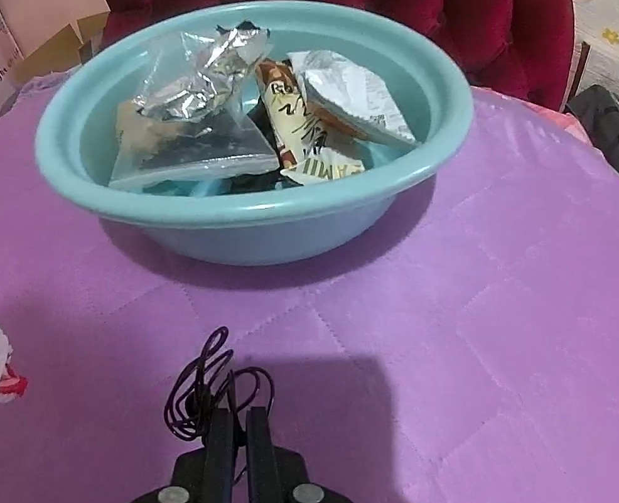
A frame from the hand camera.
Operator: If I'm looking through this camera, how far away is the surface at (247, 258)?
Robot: 205 millimeters
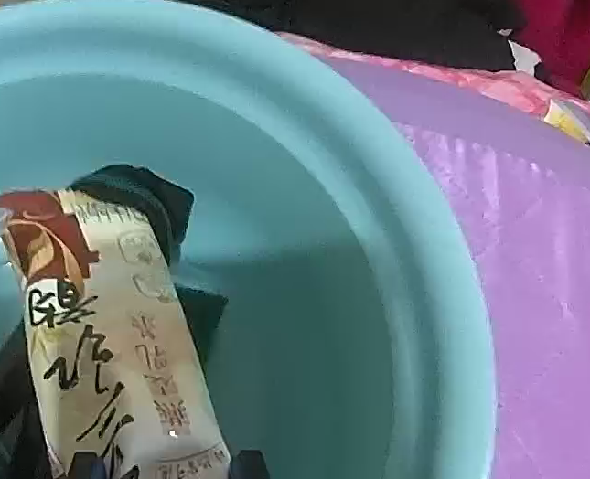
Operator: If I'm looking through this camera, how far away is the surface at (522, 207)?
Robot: 264 millimeters
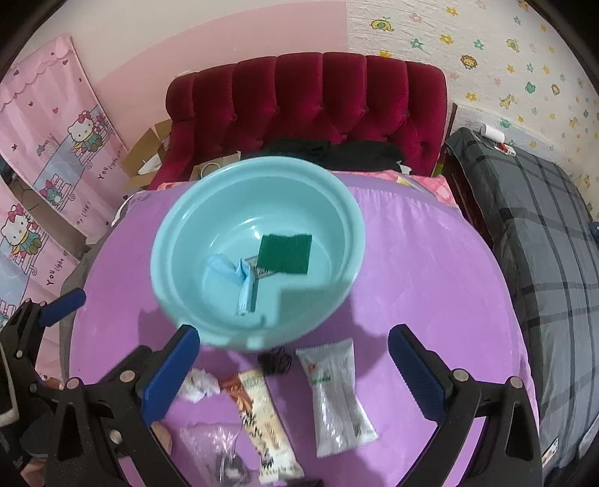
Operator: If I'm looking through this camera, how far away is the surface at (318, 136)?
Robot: 843 millimeters
